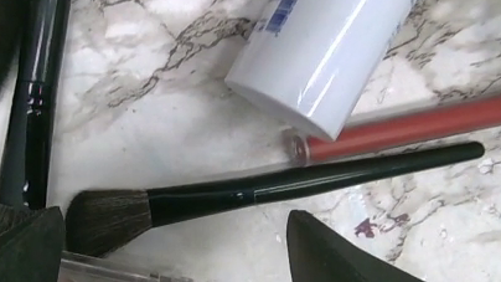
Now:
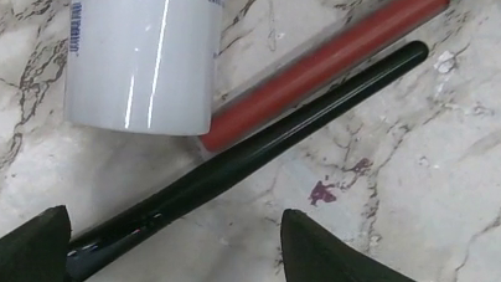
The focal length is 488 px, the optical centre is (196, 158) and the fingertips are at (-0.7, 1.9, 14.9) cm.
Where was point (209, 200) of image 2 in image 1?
[285, 199]
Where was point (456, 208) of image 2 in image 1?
[450, 277]
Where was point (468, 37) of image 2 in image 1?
out of view
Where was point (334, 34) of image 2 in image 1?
[425, 110]
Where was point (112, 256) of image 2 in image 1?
[196, 215]
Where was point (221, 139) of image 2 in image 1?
[319, 154]
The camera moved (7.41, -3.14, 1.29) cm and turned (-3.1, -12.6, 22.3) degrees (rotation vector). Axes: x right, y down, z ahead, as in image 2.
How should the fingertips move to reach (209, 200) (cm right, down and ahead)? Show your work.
Match in image 1: (285, 199)
Lens distortion: small
Corrected for the turn = (285, 199) rotated by (3.1, 12.6, -22.3) degrees = (404, 114)
Disparity in x = 404 - 209 = 195 px
Pixels from centre = 404 - 196 = 208 px
Depth = (focal length · move right - pixels from centre · move ahead) / disparity = (488 · 7.41 - 208 · 1.29) / 195 = (3616.08 - 268.32) / 195 = 3347.76 / 195 = 17.2 cm
Right of the camera = (x - centre x) · depth / focal length = (209 - 196) · 17.2 / 488 = 0.5 cm
Down from the camera = (y - centre y) · depth / focal length = (200 - 158) · 17.2 / 488 = 1.5 cm
From the fingertips = (right, down, depth) - fingertips = (0.5, 1.5, 17.2) - (-0.7, 1.9, 14.9) = (1.2, -0.4, 2.3) cm
Between the fingers? no
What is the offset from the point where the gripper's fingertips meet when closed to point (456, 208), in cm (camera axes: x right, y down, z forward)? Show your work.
Match in image 1: (450, 277)
Lens distortion: small
Corrected for the turn = (450, 277) rotated by (3.1, 12.6, -22.3) degrees = (629, 123)
Disparity in x = 629 - 456 = 173 px
Pixels from centre = 629 - 196 = 433 px
Depth = (focal length · move right - pixels from centre · move ahead) / disparity = (488 · 7.41 - 433 · 1.29) / 173 = (3616.08 - 558.57) / 173 = 3057.51 / 173 = 17.7 cm
Right of the camera ≈ 9.6 cm
Down from the camera ≈ 1.8 cm
From the fingertips = (right, down, depth) - fingertips = (9.6, 1.8, 17.7) - (-0.7, 1.9, 14.9) = (10.3, -0.1, 2.8) cm
Between the fingers? no
